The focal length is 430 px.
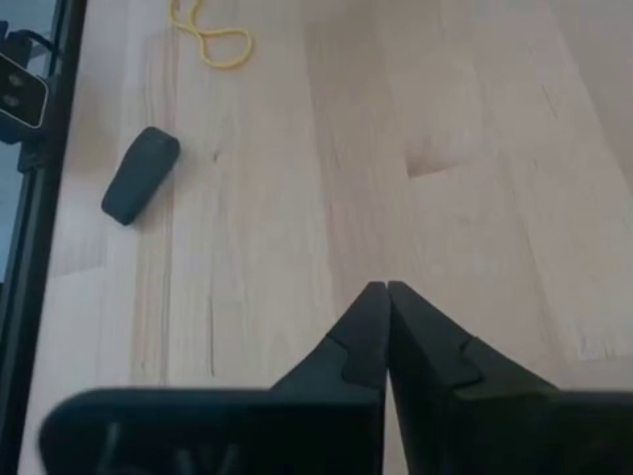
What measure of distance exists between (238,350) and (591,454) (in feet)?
0.64

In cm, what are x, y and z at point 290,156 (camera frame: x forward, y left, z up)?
(24.6, 1.4, 4.6)

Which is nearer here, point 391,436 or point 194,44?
point 391,436

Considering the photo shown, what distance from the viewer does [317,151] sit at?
0.24 meters

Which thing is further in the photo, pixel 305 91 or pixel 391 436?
pixel 305 91

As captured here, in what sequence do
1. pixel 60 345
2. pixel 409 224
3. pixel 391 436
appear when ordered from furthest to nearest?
pixel 60 345 > pixel 409 224 > pixel 391 436

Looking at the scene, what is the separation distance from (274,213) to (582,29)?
18.8 centimetres

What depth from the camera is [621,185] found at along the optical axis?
0.18 metres

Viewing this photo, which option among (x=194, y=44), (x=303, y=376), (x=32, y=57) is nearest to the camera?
(x=303, y=376)

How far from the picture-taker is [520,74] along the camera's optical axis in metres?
0.21

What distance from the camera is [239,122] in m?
0.27

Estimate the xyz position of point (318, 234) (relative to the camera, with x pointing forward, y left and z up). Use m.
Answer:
(0.223, -0.001, 0.002)

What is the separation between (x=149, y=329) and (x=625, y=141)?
25.6cm

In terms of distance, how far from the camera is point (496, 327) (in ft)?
0.58

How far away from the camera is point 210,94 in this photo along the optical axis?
28.5 cm

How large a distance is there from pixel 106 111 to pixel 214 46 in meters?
0.09

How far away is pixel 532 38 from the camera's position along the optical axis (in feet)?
0.72

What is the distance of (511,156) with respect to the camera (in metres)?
0.20

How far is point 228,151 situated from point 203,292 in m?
0.09

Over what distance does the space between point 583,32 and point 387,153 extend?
0.12 m

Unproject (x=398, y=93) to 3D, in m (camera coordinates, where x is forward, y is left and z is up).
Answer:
(0.236, -0.046, 0.081)

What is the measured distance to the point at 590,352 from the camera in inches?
6.42

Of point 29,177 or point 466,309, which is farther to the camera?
point 29,177
